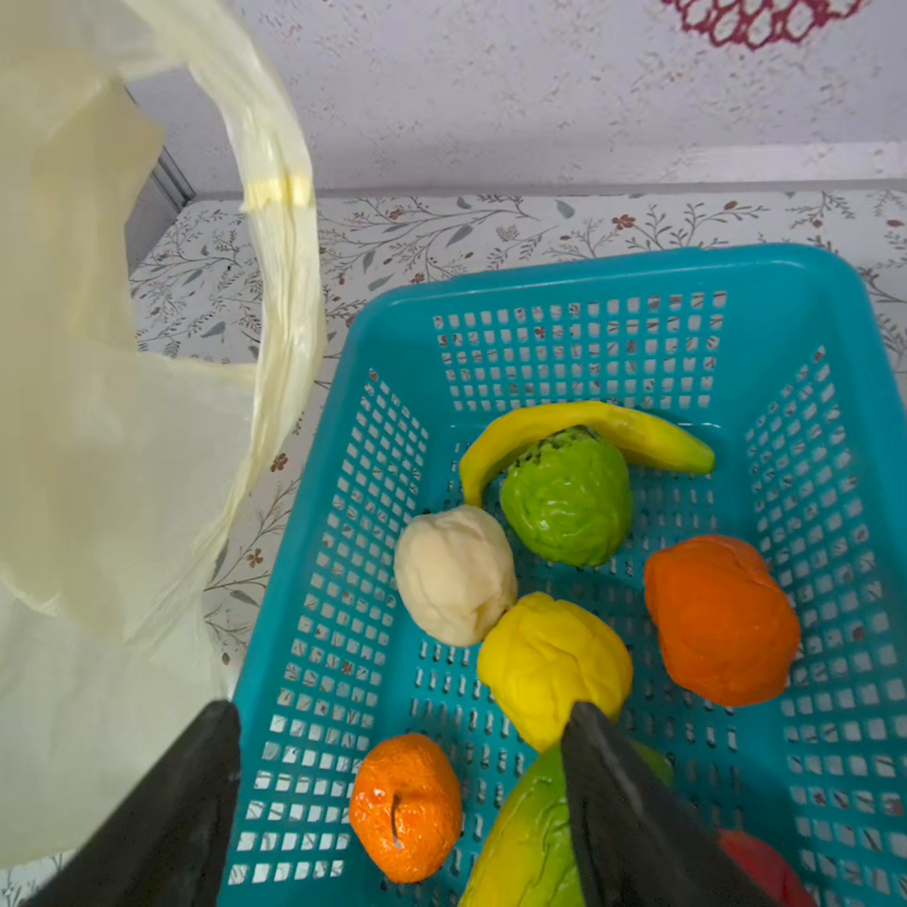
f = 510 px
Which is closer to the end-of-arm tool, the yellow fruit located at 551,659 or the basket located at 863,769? The closer one is the yellow fruit.
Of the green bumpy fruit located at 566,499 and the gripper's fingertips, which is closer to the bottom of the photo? The gripper's fingertips are closer to the bottom edge than the green bumpy fruit located at 566,499.
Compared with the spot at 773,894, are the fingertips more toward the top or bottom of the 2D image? The fingertips are closer to the top edge than the spot at 773,894.
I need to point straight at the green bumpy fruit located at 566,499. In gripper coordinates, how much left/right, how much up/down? It's 3.5 inches to the right and 2.3 inches down in the gripper's frame.
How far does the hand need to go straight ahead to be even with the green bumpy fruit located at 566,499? 6.4 inches or so.
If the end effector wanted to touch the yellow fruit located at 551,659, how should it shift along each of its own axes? The fingertips will meet the yellow fruit located at 551,659 after a gripper-frame move of 2.7 inches to the right, 4.0 inches down and 4.0 inches forward.
